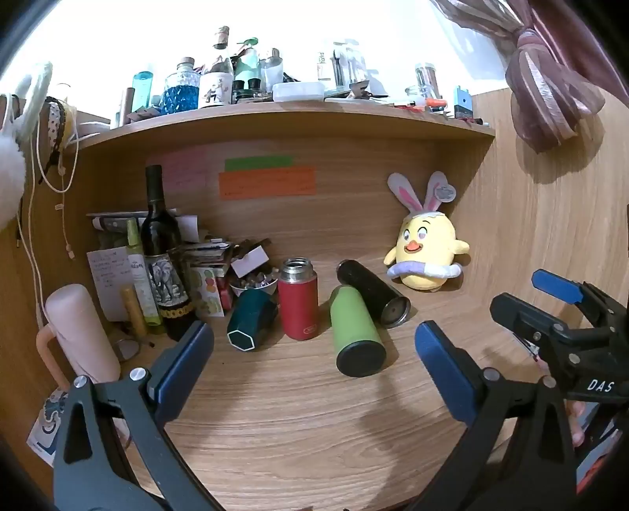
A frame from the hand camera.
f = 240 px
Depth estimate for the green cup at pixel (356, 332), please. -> 293 mm
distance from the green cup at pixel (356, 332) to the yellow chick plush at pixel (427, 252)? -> 264 mm
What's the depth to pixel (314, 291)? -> 359 mm
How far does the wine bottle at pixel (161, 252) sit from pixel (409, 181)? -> 553 mm
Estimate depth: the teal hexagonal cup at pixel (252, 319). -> 342 mm
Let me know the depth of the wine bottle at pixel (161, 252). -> 307 mm
